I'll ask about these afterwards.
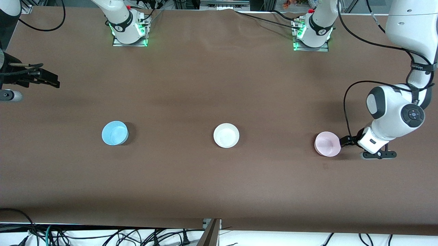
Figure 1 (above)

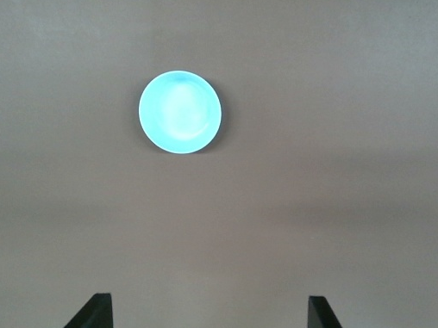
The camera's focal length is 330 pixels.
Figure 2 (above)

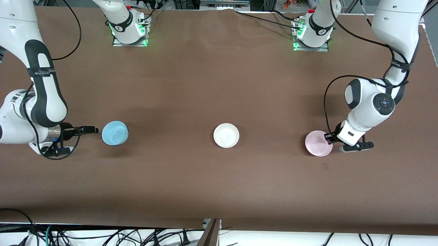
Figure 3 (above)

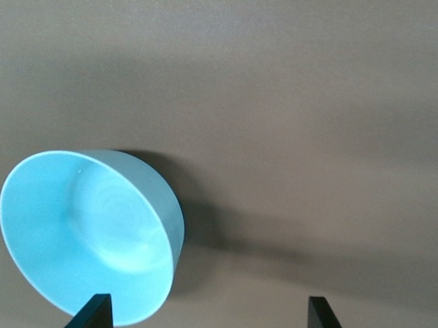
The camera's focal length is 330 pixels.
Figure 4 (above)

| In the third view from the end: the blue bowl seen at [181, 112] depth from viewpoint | 533 mm |
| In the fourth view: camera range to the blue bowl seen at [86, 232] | 253 mm |
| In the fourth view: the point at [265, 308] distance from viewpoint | 230 mm |
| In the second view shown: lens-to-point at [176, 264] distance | 601 mm |
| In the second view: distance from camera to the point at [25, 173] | 563 mm |
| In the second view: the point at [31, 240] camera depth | 592 mm |
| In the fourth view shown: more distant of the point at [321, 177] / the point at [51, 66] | The point at [51, 66] |
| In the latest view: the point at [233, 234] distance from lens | 220 mm |
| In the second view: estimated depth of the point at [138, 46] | 515 mm |
